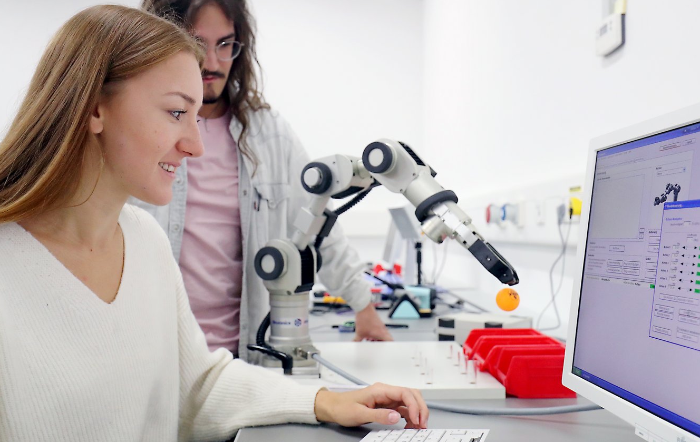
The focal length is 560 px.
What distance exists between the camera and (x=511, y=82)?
2025 millimetres

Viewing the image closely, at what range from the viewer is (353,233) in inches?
148

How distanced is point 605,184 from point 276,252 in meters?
0.63

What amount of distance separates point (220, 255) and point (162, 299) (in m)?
0.46

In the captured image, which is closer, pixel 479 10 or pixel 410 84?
pixel 479 10

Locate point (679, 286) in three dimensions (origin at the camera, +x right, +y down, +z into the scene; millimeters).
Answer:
(309, 61, 525)

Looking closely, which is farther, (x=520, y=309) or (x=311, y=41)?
(x=311, y=41)

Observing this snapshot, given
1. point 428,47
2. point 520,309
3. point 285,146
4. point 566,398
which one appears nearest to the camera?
point 566,398

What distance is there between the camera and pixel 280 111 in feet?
12.6

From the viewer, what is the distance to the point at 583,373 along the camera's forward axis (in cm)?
67

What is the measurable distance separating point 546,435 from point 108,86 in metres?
0.77

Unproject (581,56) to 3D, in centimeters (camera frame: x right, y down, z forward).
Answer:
(61, -43, 147)

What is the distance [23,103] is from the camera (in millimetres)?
779

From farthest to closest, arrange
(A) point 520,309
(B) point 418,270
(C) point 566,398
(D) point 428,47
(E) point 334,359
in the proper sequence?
(D) point 428,47 > (B) point 418,270 > (A) point 520,309 > (E) point 334,359 > (C) point 566,398

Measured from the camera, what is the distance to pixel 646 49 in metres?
1.15

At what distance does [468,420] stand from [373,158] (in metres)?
0.43

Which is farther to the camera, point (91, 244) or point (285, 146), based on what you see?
point (285, 146)

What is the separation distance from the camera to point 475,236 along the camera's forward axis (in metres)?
0.78

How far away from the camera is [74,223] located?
0.81 metres

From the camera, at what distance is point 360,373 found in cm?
102

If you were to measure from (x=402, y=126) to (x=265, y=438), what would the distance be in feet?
10.8

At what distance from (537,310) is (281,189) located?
36.0 inches

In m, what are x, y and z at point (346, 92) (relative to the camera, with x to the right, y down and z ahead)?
(-0.03, -0.88, 3.83)
